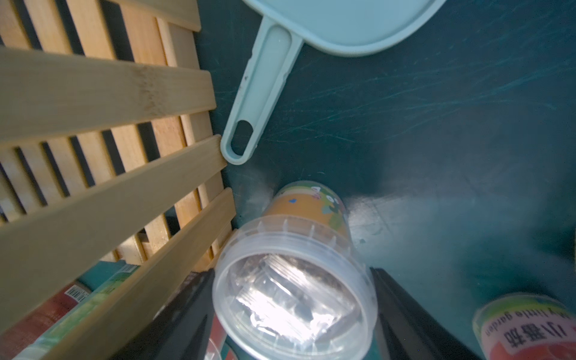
(1) gap between jaw tips and the mint dustpan at pixel (265, 77)? (in inches)
Solution: Approximately 4.0 inches
